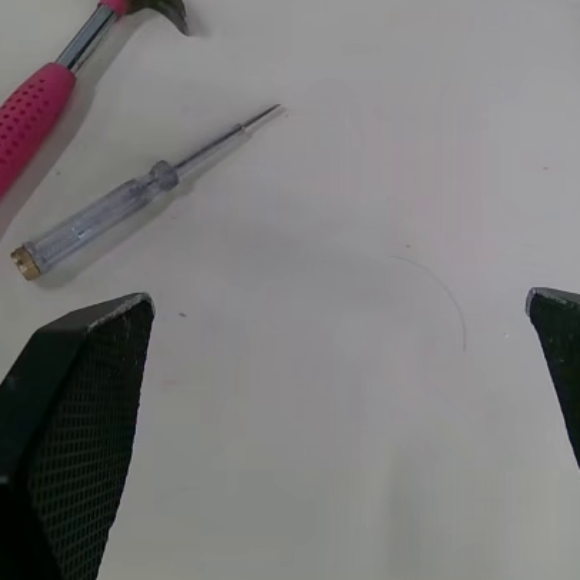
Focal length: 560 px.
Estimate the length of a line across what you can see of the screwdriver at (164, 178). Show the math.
Actual span ≈ 13.1 cm
Opposite edges: (19, 267), (283, 107)
Apparent span = √((283 - 19)² + (267 - 107)²) = 309 px
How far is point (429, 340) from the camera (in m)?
0.198
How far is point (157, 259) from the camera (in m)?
0.214
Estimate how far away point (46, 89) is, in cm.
23.9
